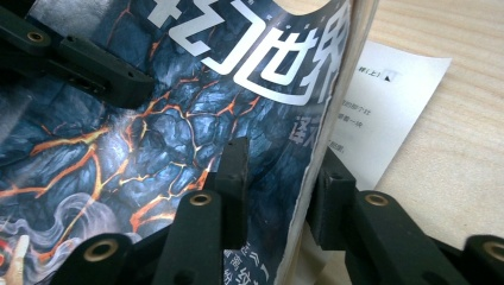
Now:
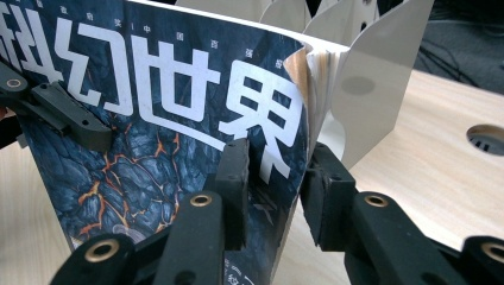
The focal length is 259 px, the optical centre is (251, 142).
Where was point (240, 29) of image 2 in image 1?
out of view
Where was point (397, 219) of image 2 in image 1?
on the gripper
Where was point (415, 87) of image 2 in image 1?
out of view
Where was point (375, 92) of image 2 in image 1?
out of view
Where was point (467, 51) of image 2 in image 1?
out of view
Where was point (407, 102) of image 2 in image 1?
out of view
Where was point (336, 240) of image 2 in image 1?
on the gripper
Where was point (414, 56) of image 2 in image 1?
out of view
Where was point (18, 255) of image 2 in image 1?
out of view
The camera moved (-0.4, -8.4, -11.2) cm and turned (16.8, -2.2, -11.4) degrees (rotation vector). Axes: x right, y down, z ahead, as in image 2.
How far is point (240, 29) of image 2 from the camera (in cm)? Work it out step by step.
Match in image 1: out of view, so can't triangulate
Depth by eye ~ 8.6 cm
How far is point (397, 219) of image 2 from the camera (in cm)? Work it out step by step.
Match in image 1: it moves with the camera, so can't triangulate
Depth by eye ~ 6.0 cm
